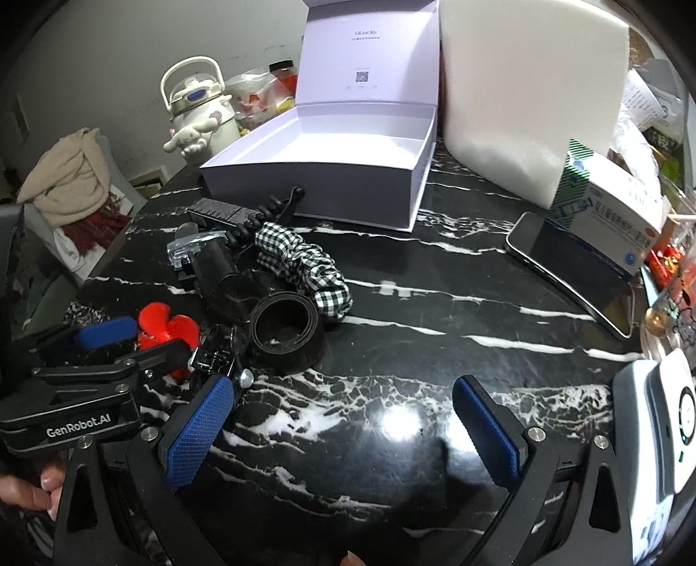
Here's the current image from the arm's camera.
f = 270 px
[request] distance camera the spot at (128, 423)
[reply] 0.077 meters.
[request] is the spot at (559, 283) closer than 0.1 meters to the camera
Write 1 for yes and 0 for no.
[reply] 0
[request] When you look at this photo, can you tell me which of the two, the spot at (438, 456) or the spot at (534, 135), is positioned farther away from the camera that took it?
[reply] The spot at (534, 135).
